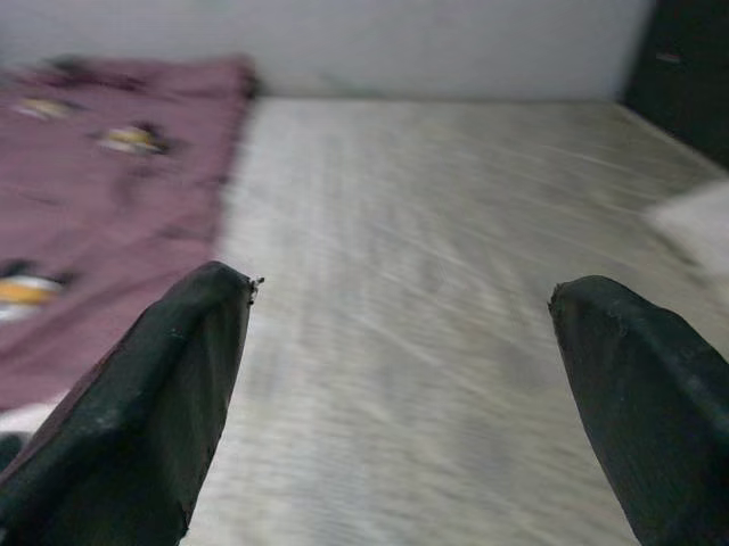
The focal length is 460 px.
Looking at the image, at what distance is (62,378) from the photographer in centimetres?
47.4

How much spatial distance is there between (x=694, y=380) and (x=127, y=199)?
863mm

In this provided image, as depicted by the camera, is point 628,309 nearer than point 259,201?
Yes

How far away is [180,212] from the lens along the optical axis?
2.448 feet

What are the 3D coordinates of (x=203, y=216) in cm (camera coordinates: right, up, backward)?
(-26.7, 8.2, -74.1)

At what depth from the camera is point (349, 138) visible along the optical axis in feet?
3.54

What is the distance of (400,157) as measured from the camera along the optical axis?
1003mm

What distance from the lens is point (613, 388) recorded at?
80mm

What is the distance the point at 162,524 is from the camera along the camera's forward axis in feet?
0.21

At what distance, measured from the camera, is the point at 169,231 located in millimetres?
709

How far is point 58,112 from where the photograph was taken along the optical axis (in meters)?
1.06

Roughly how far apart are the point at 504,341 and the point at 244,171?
2.002 ft

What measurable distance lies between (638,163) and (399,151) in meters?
0.54

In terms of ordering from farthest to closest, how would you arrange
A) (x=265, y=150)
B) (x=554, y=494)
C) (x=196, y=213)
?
1. (x=265, y=150)
2. (x=196, y=213)
3. (x=554, y=494)

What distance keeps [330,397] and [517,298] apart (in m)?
0.31

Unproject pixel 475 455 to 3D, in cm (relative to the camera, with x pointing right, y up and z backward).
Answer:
(10.7, -18.8, -45.6)

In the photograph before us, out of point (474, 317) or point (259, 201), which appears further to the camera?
point (259, 201)

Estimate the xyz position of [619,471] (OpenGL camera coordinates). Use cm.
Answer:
(4.4, -3.6, -8.0)

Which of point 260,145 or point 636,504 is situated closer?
point 636,504

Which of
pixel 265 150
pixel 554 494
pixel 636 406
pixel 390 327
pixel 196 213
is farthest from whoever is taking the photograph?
pixel 265 150

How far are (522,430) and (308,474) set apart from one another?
225mm

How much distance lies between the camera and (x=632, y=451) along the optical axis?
7.5 centimetres

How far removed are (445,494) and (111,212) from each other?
2.186 ft
